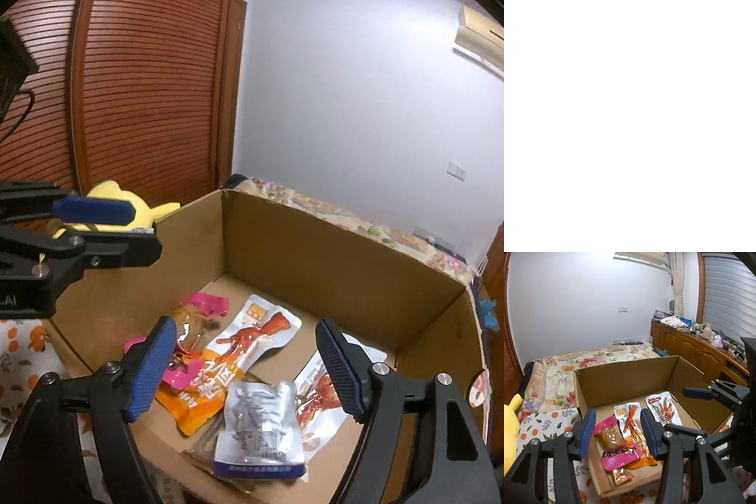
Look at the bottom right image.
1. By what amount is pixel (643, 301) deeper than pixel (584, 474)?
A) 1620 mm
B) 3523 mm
A) 1620 mm
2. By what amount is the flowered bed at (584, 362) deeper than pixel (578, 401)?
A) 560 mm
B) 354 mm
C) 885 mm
C) 885 mm
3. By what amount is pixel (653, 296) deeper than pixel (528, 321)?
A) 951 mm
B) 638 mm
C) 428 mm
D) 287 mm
B) 638 mm
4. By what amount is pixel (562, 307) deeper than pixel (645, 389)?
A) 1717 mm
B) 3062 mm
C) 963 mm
C) 963 mm
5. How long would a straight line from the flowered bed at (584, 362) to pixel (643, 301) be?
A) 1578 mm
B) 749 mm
A) 1578 mm
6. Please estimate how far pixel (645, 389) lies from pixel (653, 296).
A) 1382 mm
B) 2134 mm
B) 2134 mm
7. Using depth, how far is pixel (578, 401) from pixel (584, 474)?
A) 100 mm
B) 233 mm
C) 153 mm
C) 153 mm
